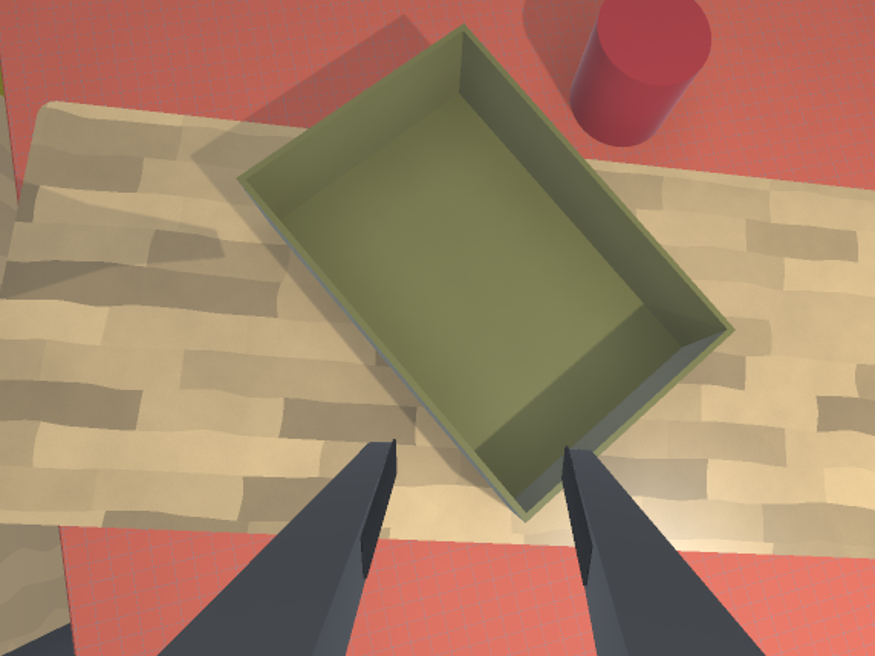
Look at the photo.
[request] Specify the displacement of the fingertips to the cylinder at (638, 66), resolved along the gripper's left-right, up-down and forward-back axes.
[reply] Right by 7.5 cm; up by 9.6 cm; forward by 20.7 cm.
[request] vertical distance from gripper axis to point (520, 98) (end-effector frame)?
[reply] Up by 8.1 cm.
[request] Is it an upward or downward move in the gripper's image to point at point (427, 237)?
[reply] Up.
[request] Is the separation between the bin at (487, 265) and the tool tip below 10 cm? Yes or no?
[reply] No.
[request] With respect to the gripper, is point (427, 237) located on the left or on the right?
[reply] Left.
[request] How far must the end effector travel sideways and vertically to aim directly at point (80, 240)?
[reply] Left by 21.4 cm; up by 1.3 cm.
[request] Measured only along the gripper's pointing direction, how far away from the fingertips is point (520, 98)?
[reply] 19.8 cm.
